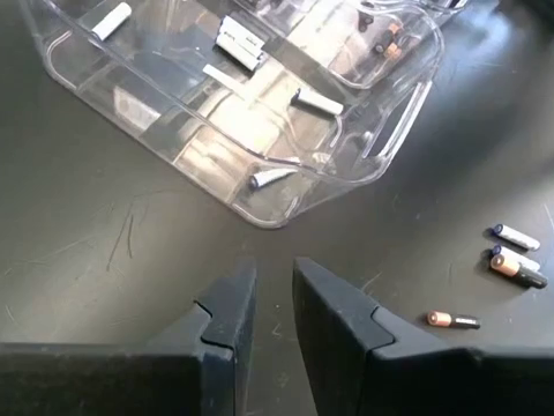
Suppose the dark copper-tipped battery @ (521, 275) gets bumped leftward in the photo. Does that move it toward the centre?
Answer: Yes.
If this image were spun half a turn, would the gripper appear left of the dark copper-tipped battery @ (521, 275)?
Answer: No.
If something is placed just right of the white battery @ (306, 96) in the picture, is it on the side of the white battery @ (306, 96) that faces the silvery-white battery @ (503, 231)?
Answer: Yes.
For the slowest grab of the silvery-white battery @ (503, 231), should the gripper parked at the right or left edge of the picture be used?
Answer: Left.
